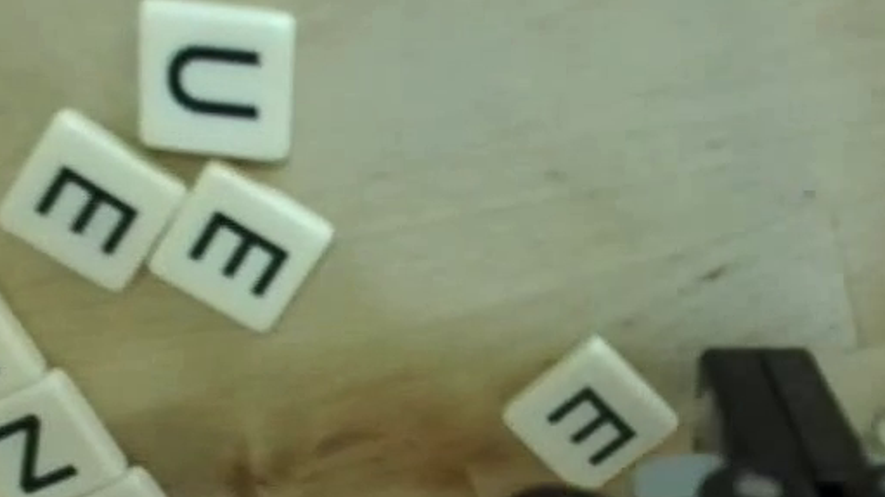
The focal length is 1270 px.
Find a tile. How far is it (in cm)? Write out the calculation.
Pixel: (90, 200)
Edges: (27, 161), (156, 241)
Size in pixels = sqrt((156 - 27)^2 + (241 - 161)^2) = 152 px
Actual size: about 1.9 cm
Depth = focal length * actual size / size in pixels = 1270 * 1.9 / 152 = 15.9 cm
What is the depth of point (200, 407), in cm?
18.4
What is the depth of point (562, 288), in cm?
17.7
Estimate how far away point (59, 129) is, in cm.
16.1
